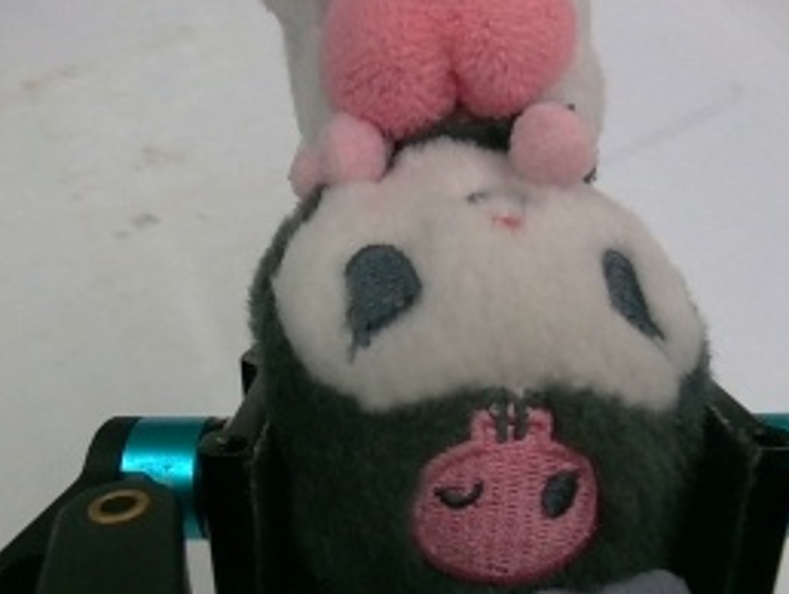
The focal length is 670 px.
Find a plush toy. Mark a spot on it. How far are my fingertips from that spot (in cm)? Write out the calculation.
Where the fingertips would meet: pixel (449, 396), depth ≈ 11.2 cm
Plush toy: pixel (408, 59), depth ≈ 6.1 cm
Ahead = object depth - fingertip depth = 6.1 - 11.2 = -5.1 cm
Right of the fingertips ≈ -0.8 cm
Down from the fingertips ≈ -3.4 cm
Straight-line distance = sqrt(ahead^2 + right^2 + down^2) = sqrt((-5.1)^2 + (-0.8)^2 + (-3.4)^2) = 6.2 cm
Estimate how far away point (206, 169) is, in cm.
25.3
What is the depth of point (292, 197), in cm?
24.4
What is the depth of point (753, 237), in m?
0.227
